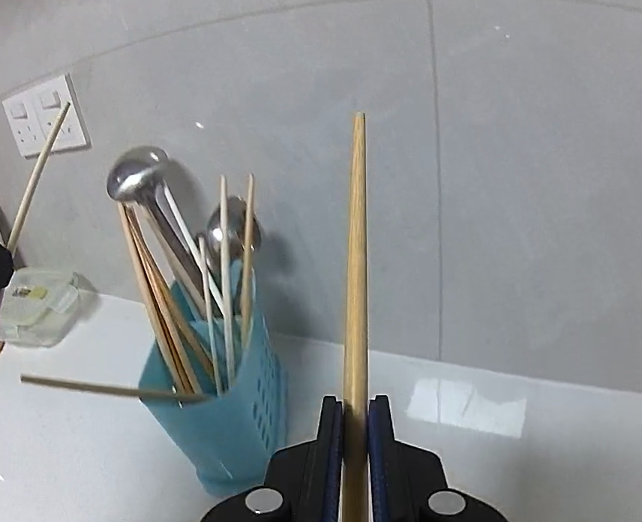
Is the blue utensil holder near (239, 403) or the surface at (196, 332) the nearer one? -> the blue utensil holder near (239, 403)
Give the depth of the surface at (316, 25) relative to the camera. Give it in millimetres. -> 301 mm
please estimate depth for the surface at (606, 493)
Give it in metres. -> 0.29 m
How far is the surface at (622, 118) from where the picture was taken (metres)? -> 0.24 m
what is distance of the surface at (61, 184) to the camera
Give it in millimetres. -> 542 mm
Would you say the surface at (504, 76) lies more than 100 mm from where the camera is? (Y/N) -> Y
